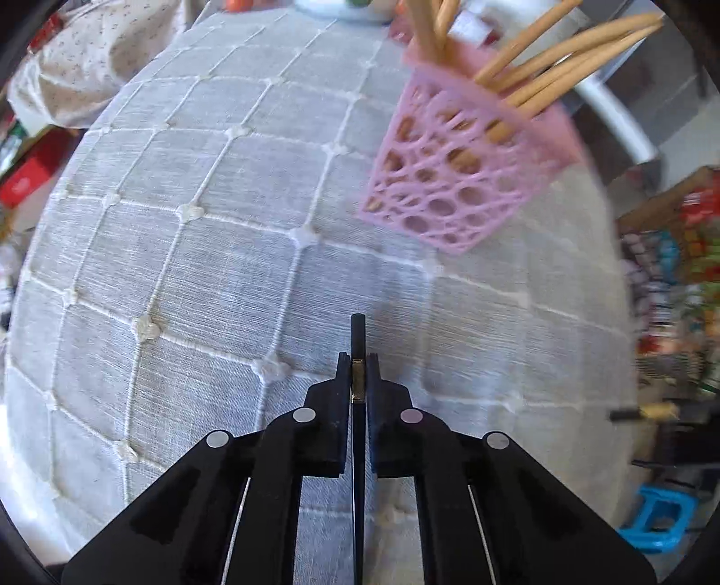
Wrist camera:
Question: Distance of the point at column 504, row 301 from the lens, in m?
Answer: The depth is 0.174 meters.

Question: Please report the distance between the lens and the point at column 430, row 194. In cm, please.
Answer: The depth is 12.3 centimeters.

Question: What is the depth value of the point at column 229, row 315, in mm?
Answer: Roughly 135 millimeters.

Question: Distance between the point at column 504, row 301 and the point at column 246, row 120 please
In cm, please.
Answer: Close to 23.3 centimeters.

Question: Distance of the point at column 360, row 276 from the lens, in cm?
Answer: Roughly 15.7 centimeters.

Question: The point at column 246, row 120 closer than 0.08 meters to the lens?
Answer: nope

